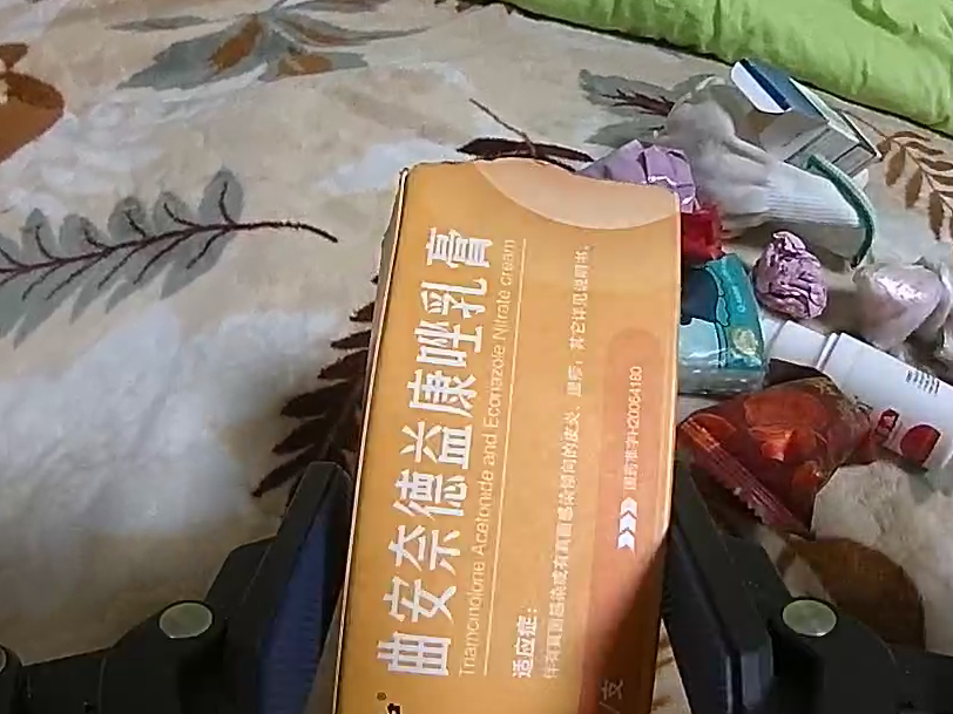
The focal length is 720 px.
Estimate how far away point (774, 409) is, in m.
0.198
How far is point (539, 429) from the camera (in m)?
0.102
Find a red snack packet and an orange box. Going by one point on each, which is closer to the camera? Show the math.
Red snack packet: at (772, 446), depth ≈ 19.1 cm
Orange box: at (499, 647), depth ≈ 9.1 cm
Compare the depths: 9.1 < 19.1
Answer: orange box
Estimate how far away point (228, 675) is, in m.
0.070
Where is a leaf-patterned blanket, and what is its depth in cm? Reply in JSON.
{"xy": [62, 372], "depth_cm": 18.9}
